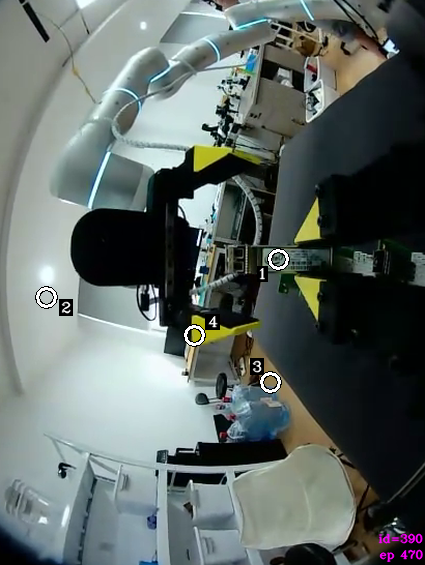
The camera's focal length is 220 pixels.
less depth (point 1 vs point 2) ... point 1
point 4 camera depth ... 0.5 feet
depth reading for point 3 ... 6.6 feet
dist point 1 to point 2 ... 9.3 feet
